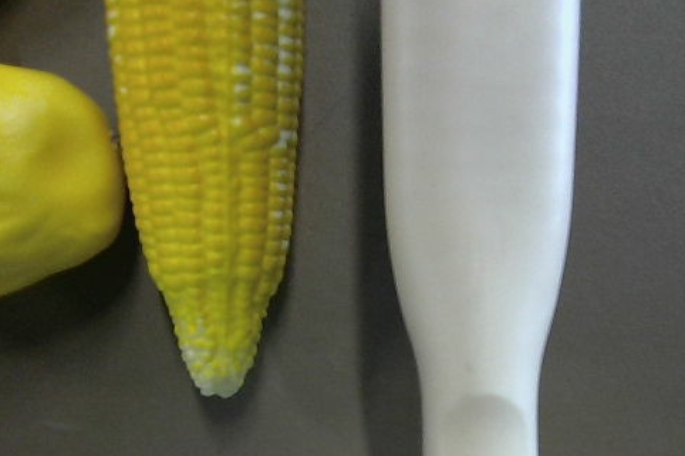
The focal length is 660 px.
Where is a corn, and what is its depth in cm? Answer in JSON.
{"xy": [206, 51], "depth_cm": 16.1}
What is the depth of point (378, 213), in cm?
20.9
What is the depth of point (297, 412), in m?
0.22
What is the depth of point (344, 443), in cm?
22.0
